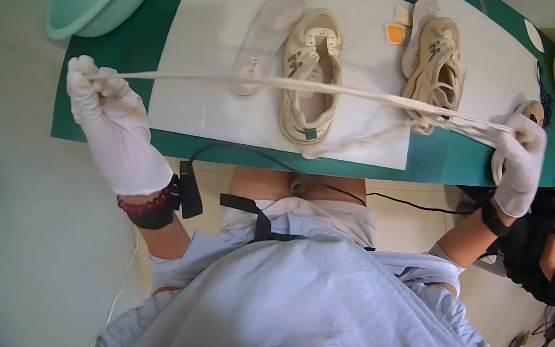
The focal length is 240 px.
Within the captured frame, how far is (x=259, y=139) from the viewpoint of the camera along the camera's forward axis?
1.348 feet

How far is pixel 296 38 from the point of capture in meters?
0.34

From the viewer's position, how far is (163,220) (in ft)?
0.82

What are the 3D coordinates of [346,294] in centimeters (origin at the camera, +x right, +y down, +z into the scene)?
(7.0, 13.1, 22.3)

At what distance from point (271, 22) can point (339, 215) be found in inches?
17.35

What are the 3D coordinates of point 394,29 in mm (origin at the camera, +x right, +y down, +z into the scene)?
(229, -283, 365)

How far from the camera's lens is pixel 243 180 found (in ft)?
1.87

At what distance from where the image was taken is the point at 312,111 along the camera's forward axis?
36.4 cm

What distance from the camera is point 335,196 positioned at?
22.36 inches

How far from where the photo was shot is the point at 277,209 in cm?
58.0

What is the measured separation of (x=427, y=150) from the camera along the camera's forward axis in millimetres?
404

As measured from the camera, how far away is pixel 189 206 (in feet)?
0.96

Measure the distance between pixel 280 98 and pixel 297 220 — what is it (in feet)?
0.75

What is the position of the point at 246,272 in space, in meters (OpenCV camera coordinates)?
(-0.035, 0.106, 0.239)
